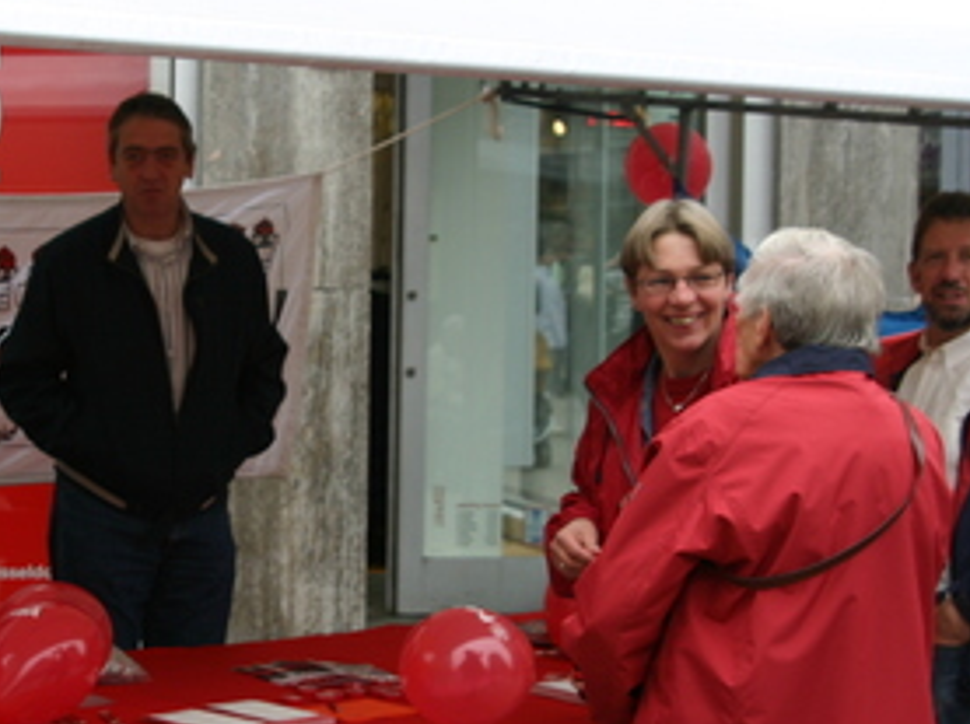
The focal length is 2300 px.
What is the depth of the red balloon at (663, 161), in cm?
655.1
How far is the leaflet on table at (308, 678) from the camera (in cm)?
521.9
